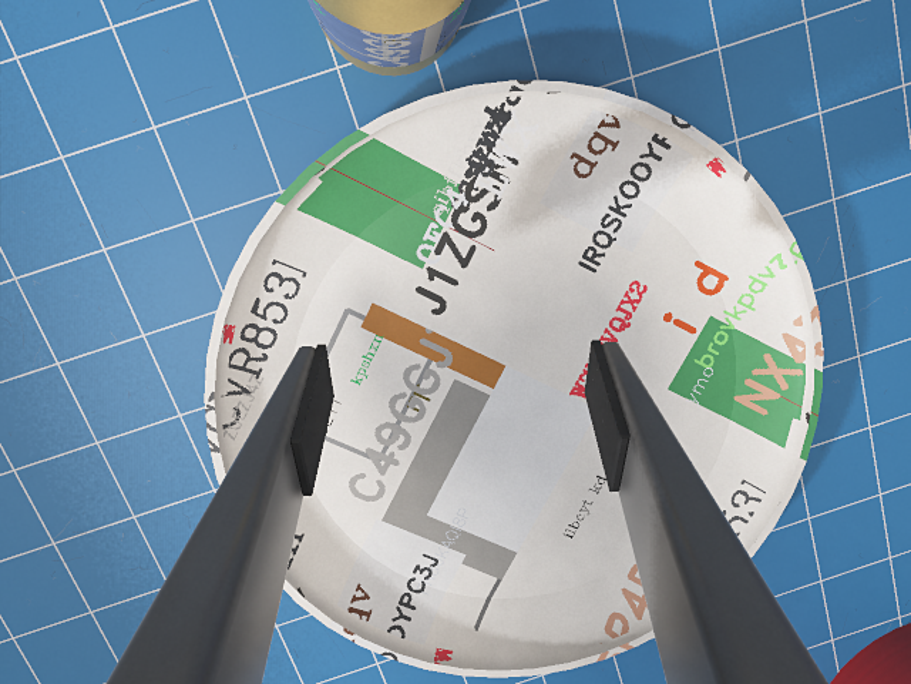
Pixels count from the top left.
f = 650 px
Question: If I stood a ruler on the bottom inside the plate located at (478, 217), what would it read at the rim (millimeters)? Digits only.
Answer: 11

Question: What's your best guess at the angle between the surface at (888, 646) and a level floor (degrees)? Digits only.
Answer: 90

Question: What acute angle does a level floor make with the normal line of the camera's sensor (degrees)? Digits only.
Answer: 75

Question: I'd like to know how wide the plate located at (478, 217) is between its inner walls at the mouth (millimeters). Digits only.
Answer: 187

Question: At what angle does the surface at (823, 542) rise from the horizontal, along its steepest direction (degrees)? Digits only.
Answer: 0

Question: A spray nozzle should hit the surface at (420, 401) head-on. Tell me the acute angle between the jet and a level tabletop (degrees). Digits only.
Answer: 90

